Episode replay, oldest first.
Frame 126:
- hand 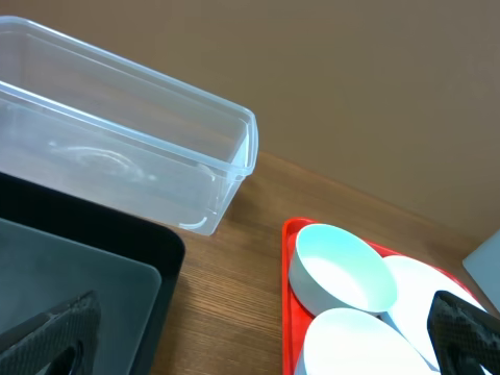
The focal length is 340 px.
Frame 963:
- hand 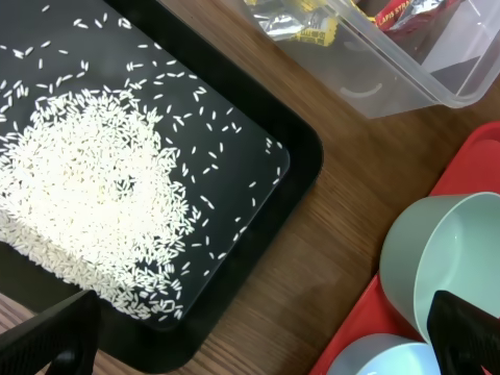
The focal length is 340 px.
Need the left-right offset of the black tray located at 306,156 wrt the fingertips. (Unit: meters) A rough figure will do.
Right 0.03 meters
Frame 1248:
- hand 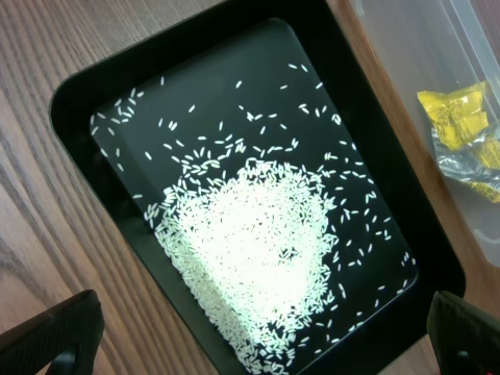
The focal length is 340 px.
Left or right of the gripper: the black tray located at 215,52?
Left
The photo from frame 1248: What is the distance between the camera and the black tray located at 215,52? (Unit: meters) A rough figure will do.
0.24 meters
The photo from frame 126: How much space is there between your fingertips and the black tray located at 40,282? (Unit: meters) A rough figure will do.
0.23 meters
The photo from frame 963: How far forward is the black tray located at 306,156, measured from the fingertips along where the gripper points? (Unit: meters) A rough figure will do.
0.16 meters
